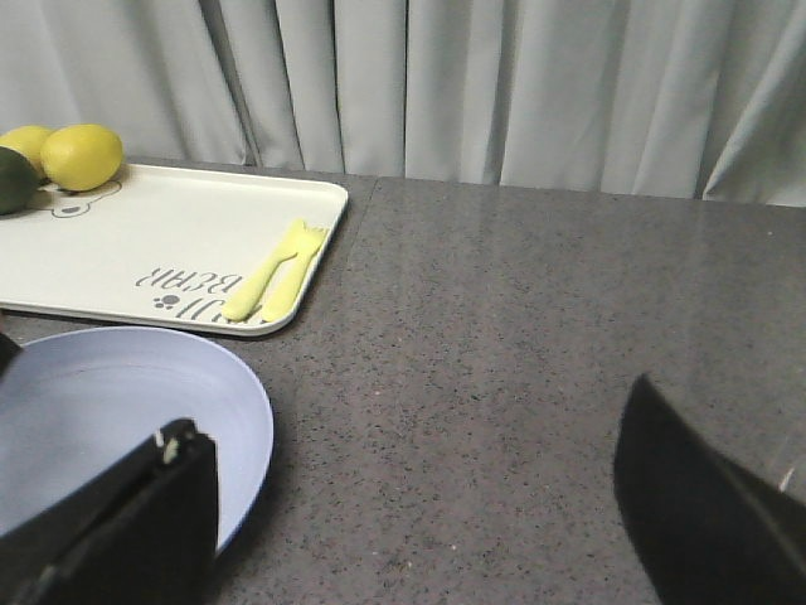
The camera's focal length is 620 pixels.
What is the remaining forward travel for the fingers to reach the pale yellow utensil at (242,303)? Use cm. 36.3cm.
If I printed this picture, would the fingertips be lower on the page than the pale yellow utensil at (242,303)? Yes.
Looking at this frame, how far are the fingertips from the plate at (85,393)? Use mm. 367mm.
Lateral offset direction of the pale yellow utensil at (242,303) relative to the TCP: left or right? Left.
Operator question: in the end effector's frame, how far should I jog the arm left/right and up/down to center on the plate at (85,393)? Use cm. Left by 21.3cm; down by 14.0cm.
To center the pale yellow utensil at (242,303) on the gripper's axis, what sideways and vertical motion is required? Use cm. Left by 13.1cm; down by 11.5cm.
